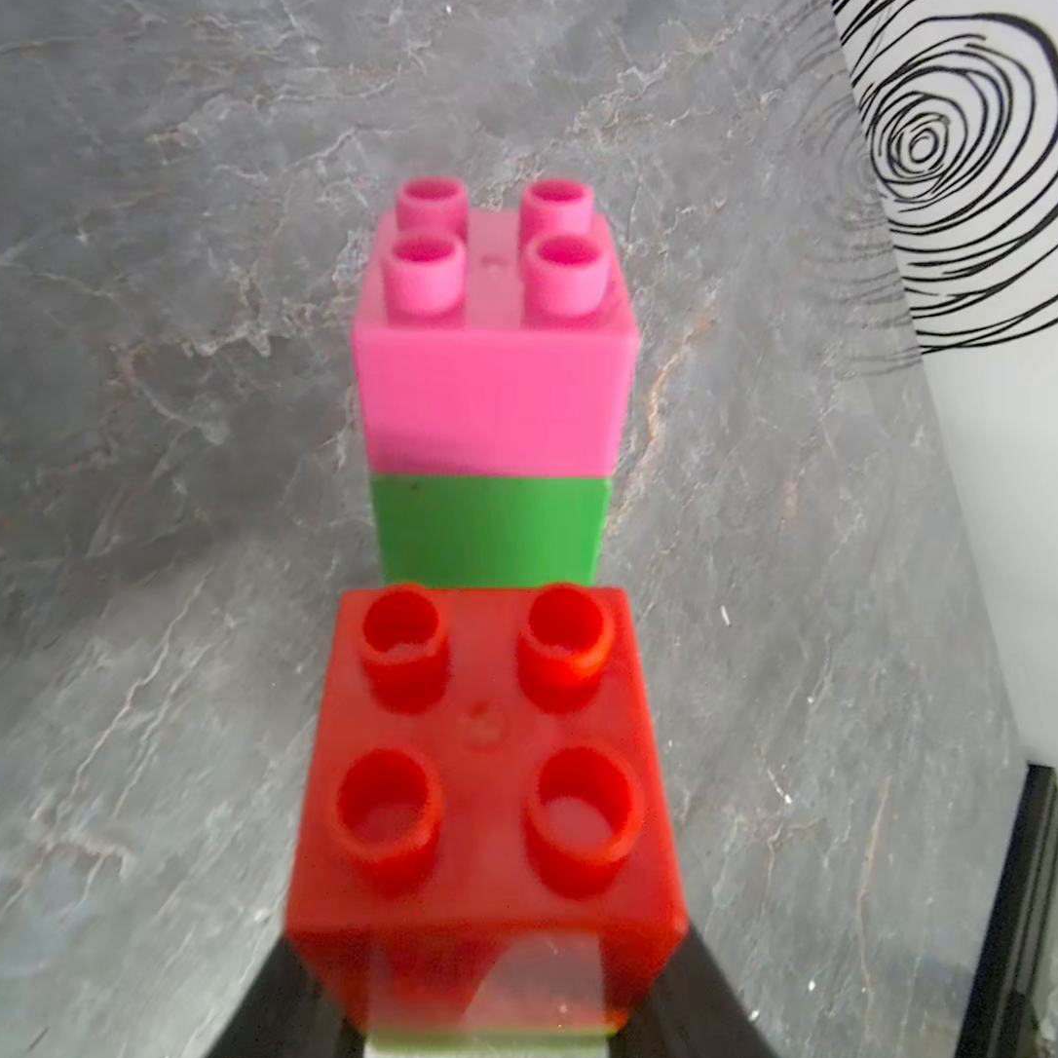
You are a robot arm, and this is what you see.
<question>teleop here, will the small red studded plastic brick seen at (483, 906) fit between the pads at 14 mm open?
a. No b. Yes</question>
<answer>a</answer>
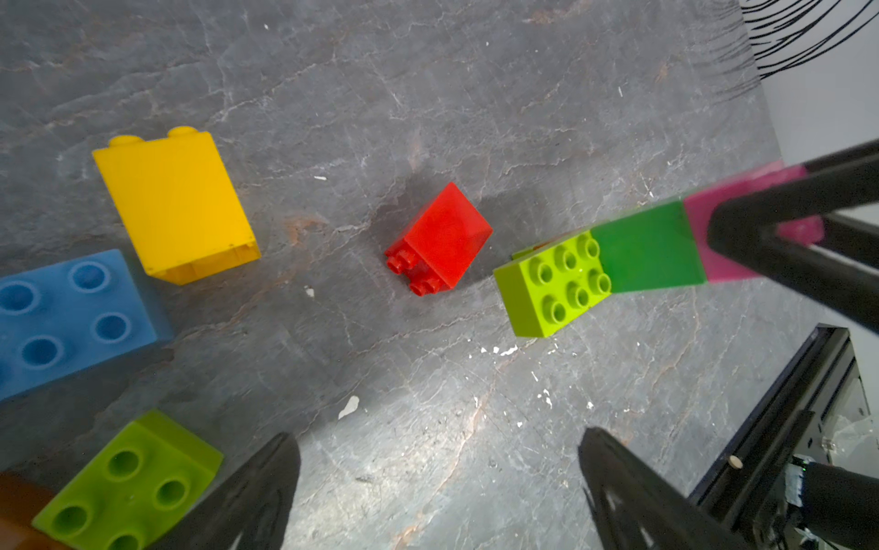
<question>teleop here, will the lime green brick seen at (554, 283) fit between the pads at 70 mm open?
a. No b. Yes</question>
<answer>b</answer>
